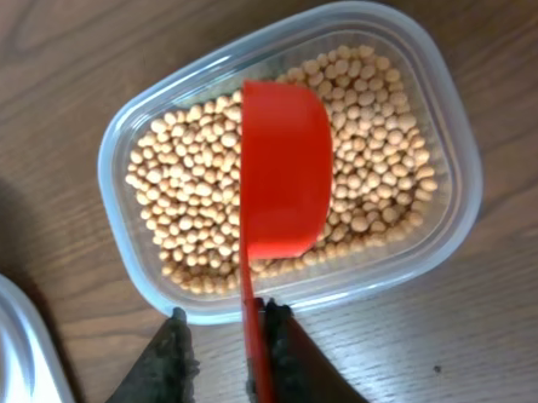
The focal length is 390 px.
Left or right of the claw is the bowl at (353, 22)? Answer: Confirmed: right.
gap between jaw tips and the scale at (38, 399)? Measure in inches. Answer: 10 in.
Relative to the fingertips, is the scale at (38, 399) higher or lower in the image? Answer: In the image, the scale at (38, 399) appears lower than the fingertips.
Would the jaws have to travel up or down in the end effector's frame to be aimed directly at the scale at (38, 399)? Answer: Move down.
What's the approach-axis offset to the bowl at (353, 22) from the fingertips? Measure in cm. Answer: 10 cm from the fingertips.
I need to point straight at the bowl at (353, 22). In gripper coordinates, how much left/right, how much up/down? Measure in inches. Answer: Go 2 in to the right and 3 in up.
